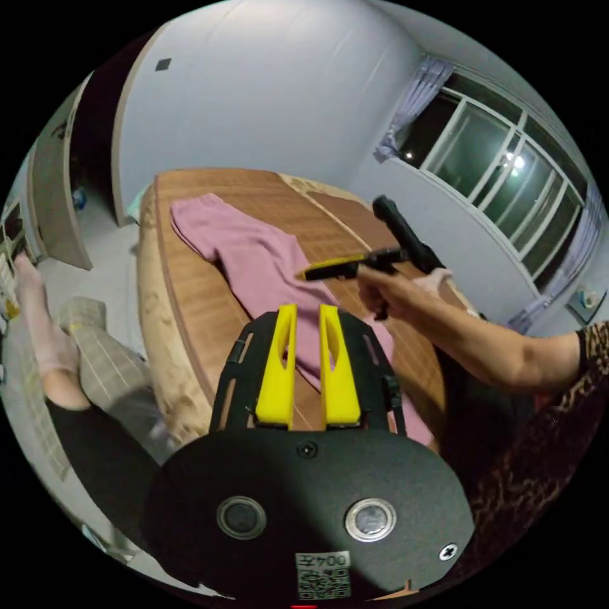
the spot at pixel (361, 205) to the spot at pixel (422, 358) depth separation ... 82.3 centimeters.
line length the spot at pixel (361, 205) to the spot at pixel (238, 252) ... 132.0 centimeters.
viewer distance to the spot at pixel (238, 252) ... 41.4 centimeters.
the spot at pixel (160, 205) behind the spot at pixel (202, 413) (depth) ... 22.2 centimeters.
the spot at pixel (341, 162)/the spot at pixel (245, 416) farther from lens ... The spot at pixel (341, 162).
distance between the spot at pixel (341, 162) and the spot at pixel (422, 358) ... 239.8 centimeters.
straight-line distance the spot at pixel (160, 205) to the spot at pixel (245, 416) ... 73.1 centimeters.
